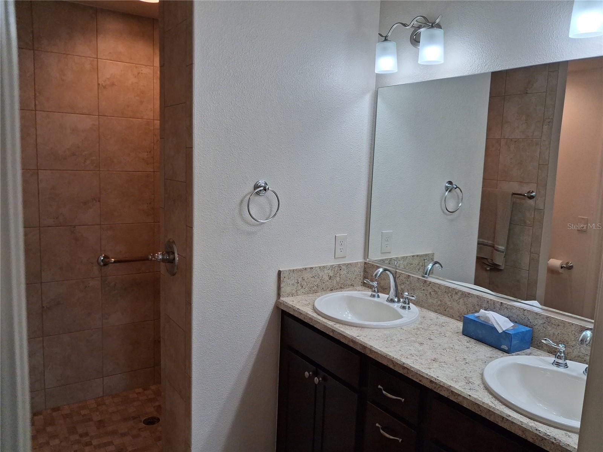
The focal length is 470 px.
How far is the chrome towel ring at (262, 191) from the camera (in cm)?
212.3
